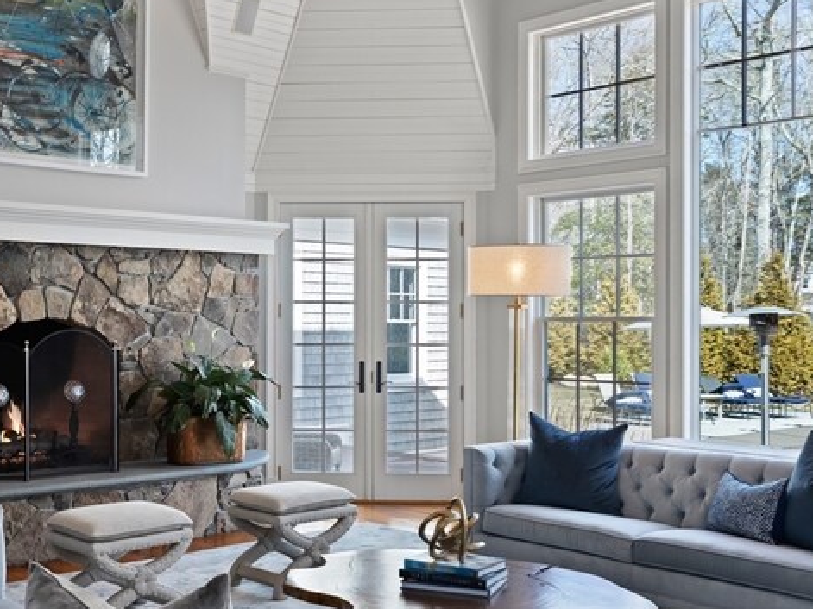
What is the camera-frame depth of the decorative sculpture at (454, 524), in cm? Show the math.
Edges: (427, 550), (477, 515)
Real span across the view ≈ 21.6 cm
Span in the image = √((477 − 427)² + (550 − 515)²) = 61 px
Focal length ≈ 1050 px
Distance = focal length × real span / span in the image = 1050 × 21.6 / 61 = 371.8 cm
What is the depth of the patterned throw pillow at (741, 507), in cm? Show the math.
Edges: (710, 496), (779, 510)
Real span across the view ≈ 28.9 cm
Span in the image = √((779 − 710)² + (510 − 496)²) = 70 px
Distance = focal length × real span / span in the image = 1050 × 28.9 / 70 = 433.5 cm
